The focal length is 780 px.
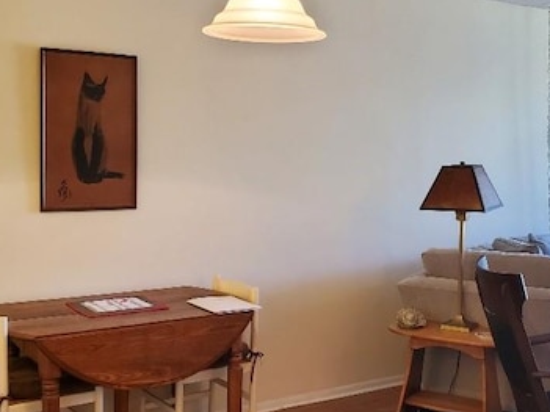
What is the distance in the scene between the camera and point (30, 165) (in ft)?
10.7

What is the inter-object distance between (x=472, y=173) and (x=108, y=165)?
160 centimetres

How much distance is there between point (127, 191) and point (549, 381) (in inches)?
80.1

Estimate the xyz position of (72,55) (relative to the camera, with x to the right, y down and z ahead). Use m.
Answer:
(-0.85, -0.63, 3.31)

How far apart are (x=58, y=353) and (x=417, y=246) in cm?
235

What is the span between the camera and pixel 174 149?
361cm

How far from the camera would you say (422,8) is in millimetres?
4407

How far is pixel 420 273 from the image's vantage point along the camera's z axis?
14.4 ft

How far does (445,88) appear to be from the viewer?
4.54 meters

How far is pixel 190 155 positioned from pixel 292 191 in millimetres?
605

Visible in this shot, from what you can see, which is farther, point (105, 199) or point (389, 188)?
point (389, 188)

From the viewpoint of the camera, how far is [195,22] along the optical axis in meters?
3.63

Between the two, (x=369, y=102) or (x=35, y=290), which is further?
(x=369, y=102)

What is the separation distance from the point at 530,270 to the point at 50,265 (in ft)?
6.89

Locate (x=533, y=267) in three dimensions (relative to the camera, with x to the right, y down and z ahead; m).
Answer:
(1.16, 0.27, 3.50)

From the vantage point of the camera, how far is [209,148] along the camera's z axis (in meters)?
3.71

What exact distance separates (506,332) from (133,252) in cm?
165

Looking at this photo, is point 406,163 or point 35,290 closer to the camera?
point 35,290

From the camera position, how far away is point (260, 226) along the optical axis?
390cm

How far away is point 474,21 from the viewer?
15.2ft

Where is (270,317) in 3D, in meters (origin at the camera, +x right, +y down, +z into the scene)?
(-0.02, 0.56, 3.96)
